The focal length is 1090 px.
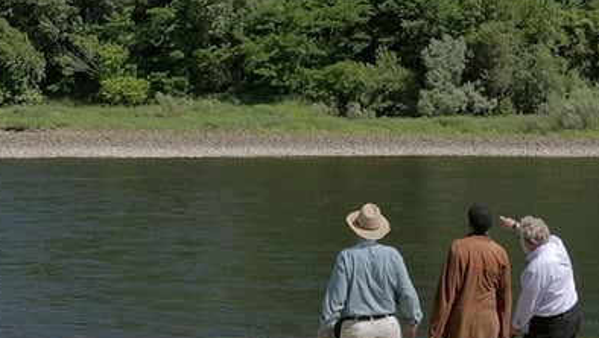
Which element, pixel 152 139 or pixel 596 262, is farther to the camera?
pixel 152 139

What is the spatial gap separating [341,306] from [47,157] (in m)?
41.9

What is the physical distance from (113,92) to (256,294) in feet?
145

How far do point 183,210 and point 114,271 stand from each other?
948 centimetres

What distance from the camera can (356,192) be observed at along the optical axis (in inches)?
1354

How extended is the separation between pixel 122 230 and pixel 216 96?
3540cm

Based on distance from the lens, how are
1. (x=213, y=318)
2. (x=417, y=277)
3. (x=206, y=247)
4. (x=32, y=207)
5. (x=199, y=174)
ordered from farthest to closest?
1. (x=199, y=174)
2. (x=32, y=207)
3. (x=206, y=247)
4. (x=417, y=277)
5. (x=213, y=318)

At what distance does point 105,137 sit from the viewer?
52.7 m

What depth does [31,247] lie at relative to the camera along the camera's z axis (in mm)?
24040

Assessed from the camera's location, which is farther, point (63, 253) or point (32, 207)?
point (32, 207)

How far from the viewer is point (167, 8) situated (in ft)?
207

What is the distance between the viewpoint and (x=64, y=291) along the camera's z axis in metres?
19.1

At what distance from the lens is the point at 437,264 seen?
2153 cm

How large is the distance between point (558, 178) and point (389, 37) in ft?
80.1

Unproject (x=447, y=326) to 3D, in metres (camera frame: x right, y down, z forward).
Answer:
(1.13, 1.20, 8.37)

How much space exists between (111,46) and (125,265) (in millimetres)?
42572

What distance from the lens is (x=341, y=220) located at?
2797 cm

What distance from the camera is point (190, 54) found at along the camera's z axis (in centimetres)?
6258

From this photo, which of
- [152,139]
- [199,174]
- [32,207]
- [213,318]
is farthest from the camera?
[152,139]

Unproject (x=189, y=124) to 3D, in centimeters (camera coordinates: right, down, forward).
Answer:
(-558, -227, 5536)

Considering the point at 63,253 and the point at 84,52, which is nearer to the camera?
the point at 63,253

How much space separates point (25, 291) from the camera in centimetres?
1914

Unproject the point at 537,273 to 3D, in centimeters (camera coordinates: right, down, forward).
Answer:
(184, 80, 847)
